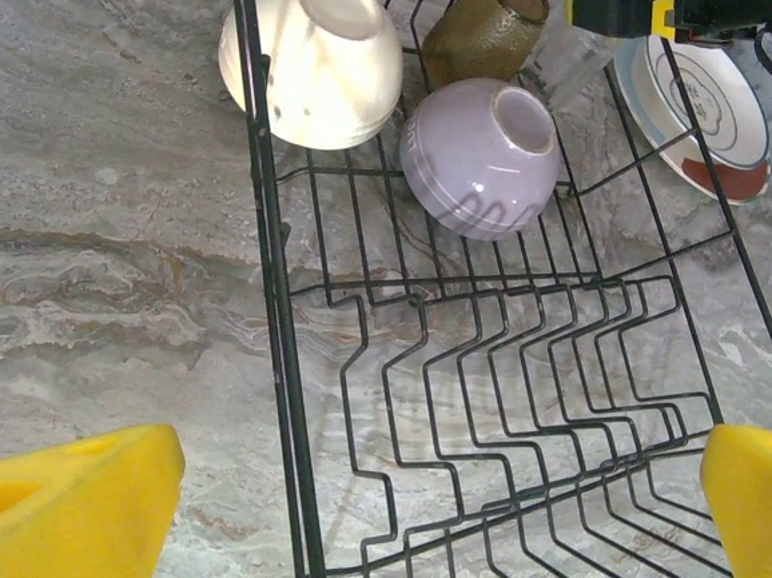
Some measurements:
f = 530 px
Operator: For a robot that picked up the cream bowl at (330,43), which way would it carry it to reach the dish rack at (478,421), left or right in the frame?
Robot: right
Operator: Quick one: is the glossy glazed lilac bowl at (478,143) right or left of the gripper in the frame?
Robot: right
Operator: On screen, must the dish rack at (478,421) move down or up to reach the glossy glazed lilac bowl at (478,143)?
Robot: up
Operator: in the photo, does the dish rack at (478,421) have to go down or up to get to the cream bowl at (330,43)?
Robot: up
